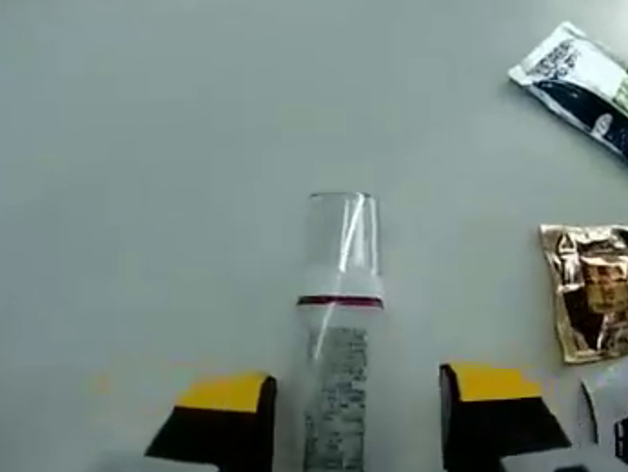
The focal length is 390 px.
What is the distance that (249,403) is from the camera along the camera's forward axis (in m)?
0.09

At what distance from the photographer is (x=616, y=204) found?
14.9 cm

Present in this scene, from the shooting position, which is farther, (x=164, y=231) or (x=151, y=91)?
(x=151, y=91)

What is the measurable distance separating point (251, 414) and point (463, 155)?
14.6cm

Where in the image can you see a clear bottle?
(340, 413)

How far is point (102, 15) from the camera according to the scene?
27.6 cm

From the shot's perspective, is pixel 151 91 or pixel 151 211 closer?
pixel 151 211

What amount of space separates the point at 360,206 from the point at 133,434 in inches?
4.95

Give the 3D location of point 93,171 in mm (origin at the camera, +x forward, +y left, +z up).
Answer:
(184, 122, 32)

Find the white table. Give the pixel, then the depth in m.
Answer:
[129,122], 0.199 m

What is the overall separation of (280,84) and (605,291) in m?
0.20

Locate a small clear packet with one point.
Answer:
(625, 407)

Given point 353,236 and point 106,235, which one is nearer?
point 353,236

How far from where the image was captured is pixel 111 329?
0.14m

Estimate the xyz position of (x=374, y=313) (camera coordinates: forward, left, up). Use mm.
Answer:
(114, -18, -24)

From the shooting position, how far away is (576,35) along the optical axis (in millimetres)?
213

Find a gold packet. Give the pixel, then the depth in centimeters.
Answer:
(603, 291), 13.0 centimeters

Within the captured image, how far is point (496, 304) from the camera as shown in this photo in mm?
136

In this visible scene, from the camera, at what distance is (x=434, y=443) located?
4.54 inches

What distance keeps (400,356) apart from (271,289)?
55 mm

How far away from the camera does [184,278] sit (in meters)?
0.15
